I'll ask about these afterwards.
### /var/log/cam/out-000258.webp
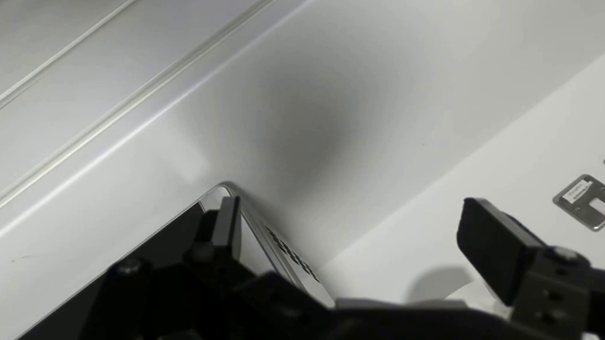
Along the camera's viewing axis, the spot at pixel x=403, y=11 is 51.1 cm out.
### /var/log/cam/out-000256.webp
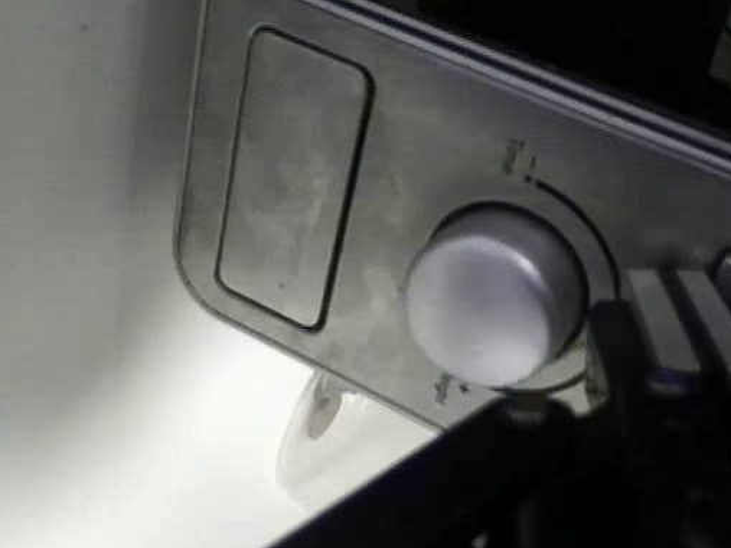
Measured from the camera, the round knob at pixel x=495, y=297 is 18.4 cm away.
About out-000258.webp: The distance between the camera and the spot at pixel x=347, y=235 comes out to 77.3 cm.
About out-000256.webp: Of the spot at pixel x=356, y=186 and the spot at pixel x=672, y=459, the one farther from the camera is the spot at pixel x=356, y=186.
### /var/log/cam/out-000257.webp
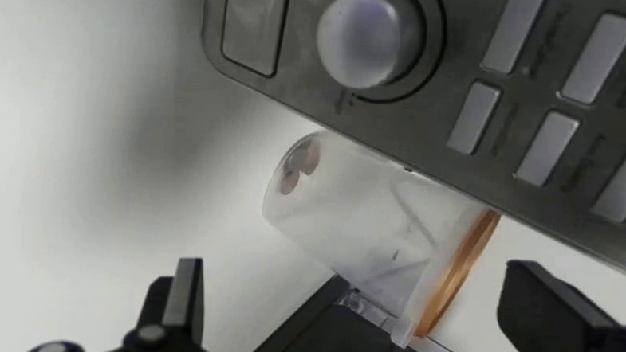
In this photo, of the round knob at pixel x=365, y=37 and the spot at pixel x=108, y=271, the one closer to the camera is the round knob at pixel x=365, y=37.
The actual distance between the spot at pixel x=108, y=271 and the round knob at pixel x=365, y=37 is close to 17.1 cm.
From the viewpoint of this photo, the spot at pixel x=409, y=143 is 20.1 cm away.
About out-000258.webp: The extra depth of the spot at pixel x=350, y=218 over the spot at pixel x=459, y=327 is 65.7 cm.
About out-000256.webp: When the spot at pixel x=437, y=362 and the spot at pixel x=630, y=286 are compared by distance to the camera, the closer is the spot at pixel x=630, y=286.
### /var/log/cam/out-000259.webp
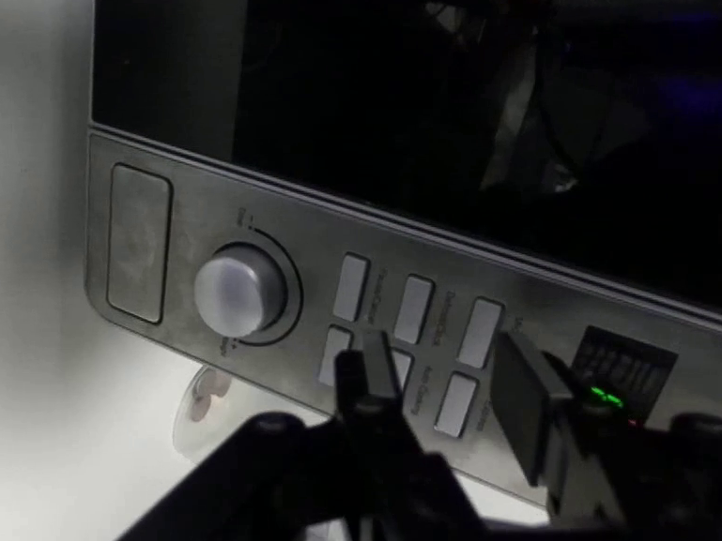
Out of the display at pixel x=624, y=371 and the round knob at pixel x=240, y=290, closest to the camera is the display.
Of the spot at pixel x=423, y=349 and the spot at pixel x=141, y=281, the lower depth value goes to the spot at pixel x=423, y=349.
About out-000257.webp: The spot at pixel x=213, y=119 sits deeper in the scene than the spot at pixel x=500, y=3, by 12.5 cm.
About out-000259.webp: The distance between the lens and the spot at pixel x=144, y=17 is 22.5 cm.
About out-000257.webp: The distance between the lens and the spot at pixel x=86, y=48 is 20.5 cm.
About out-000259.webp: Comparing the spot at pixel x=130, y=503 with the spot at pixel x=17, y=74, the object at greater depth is the spot at pixel x=130, y=503.
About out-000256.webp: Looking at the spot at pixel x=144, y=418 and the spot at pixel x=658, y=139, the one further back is the spot at pixel x=144, y=418.
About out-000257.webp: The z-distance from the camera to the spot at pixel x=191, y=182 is 30.1 cm.
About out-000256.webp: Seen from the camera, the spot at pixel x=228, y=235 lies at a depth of 22.5 cm.
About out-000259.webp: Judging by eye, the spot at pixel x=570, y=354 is 19.8 cm from the camera.
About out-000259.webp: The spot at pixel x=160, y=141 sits 23.6 cm from the camera.
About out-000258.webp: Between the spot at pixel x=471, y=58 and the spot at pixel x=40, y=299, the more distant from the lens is the spot at pixel x=471, y=58.
